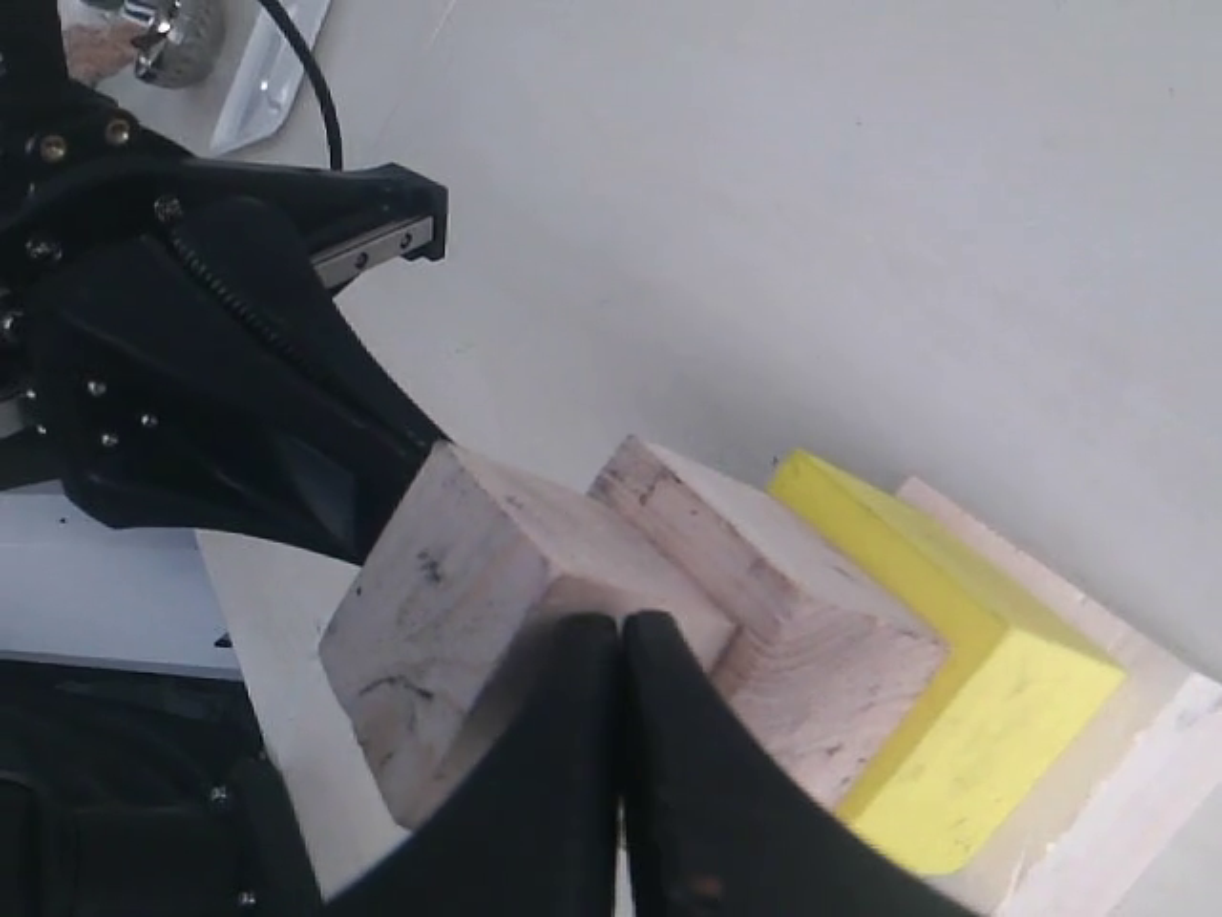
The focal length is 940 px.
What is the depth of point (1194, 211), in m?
0.300
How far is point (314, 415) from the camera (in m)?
0.164
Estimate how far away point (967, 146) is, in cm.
36.5
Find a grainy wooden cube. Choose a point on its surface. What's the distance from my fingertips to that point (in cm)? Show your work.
Where the fingertips would meet: at (620, 687), depth ≈ 12.0 cm
Grainy wooden cube: at (489, 553), depth ≈ 12.1 cm
Forward = object depth − fingertip depth = 12.1 − 12.0 = 0.1 cm
Right of the fingertips ≈ -1.7 cm
Down from the fingertips ≈ -1.7 cm
Total distance = √(forward² + right² + down²) = √(0.1² + (-1.7)² + (-1.7)²) = 2.4 cm
